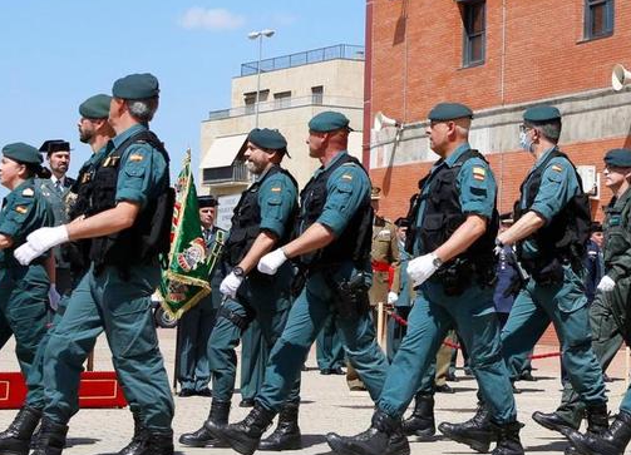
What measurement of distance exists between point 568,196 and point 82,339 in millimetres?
3377

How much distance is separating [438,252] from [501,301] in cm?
919

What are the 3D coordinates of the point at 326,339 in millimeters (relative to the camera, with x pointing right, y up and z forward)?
(140, -1384, 18648)

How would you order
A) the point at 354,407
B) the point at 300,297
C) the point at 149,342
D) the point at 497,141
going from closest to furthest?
the point at 149,342
the point at 300,297
the point at 354,407
the point at 497,141

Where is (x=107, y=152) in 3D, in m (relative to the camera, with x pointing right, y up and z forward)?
(-1.14, 0.41, 8.22)

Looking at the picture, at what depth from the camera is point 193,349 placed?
14409mm

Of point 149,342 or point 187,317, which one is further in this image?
point 187,317

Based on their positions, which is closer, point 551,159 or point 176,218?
point 551,159

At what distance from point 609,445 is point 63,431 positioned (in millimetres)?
3293

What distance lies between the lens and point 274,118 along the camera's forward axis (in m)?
69.9

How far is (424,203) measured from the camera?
363 inches

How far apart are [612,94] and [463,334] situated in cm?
1592

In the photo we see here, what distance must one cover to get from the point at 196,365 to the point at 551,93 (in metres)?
12.9

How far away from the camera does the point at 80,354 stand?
8.02 metres

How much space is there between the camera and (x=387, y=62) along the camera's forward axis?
3094 centimetres

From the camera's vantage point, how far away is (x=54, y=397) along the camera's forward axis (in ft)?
26.2

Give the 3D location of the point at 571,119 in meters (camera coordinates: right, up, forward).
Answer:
(4.29, 1.81, 25.19)

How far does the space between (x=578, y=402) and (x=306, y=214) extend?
8.15 ft

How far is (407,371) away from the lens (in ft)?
28.8

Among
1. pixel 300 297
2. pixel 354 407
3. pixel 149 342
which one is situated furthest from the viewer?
pixel 354 407

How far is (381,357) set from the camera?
31.4ft

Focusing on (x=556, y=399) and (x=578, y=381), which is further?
(x=556, y=399)

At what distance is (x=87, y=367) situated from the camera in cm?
1574
